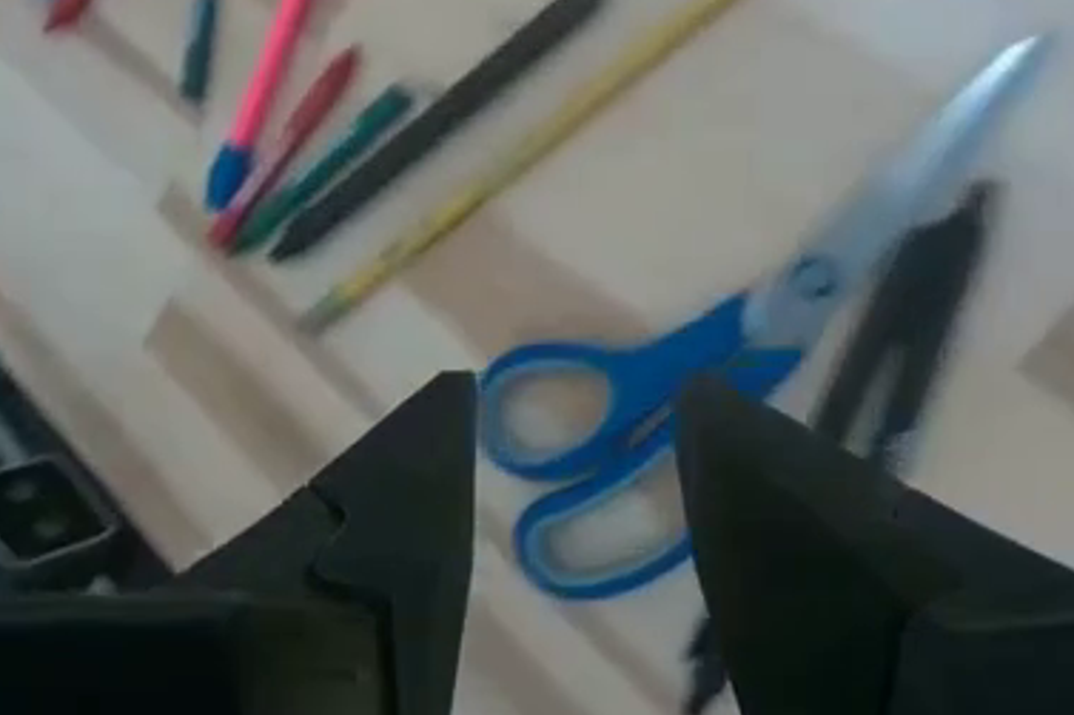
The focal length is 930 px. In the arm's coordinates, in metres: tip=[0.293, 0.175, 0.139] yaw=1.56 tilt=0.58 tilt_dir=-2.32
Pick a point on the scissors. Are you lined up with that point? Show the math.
Scissors: at (744, 343)
Spot straight below the gripper: (778, 329)
Error right in the picture: about -0.008 m
Error up in the picture: about -0.004 m
Picture right, in the arm's axes = (cos(yaw), sin(yaw)) = (cos(1.56), sin(1.56)) = (0.011, 1.000)
Picture up, in the arm's axes = (-sin(yaw), cos(yaw)) = (-1.000, 0.011)
Move = error right * picture right + error up * picture up = -0.008 * (0.011, 1.000) + (-0.004) * (-1.000, 0.011) = (0.004, -0.008) m
Goal = tip + move = (0.293, 0.175) + (0.004, -0.008) = (0.297, 0.167) m
Distance to move = sqrt(0.004^2 + (-0.008)^2) = 0.009 m
Lined up (within 0.02 m)? 0.009 < 0.02, so yes
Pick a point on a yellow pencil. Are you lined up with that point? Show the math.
Yellow pencil: at (653, 44)
Spot straight below the gripper: (778, 329)
Error right in the picture: about -0.035 m
Error up in the picture: about 0.081 m
Picture right, in the arm's axes = (cos(yaw), sin(yaw)) = (cos(1.56), sin(1.56)) = (0.011, 1.000)
Picture up, in the arm's axes = (-sin(yaw), cos(yaw)) = (-1.000, 0.011)
Move = error right * picture right + error up * picture up = -0.035 * (0.011, 1.000) + 0.081 * (-1.000, 0.011) = (-0.081, -0.034) m
Goal = tip + move = (0.293, 0.175) + (-0.081, -0.034) = (0.212, 0.141) m
Distance to move = sqrt((-0.081)^2 + (-0.034)^2) = 0.088 m
Lined up (within 0.02 m)? 0.088 >= 0.02, so no
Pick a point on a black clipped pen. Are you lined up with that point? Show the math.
Black clipped pen: at (574, 9)
Spot straight below the gripper: (778, 329)
Error right in the picture: about -0.059 m
Error up in the picture: about 0.093 m
Picture right, in the arm's axes = (cos(yaw), sin(yaw)) = (cos(1.56), sin(1.56)) = (0.011, 1.000)
Picture up, in the arm's axes = (-sin(yaw), cos(yaw)) = (-1.000, 0.011)
Move = error right * picture right + error up * picture up = -0.059 * (0.011, 1.000) + 0.093 * (-1.000, 0.011) = (-0.094, -0.058) m
Goal = tip + move = (0.293, 0.175) + (-0.094, -0.058) = (0.199, 0.117) m
Distance to move = sqrt((-0.094)^2 + (-0.058)^2) = 0.110 m
Lined up (within 0.02 m)? 0.110 >= 0.02, so no
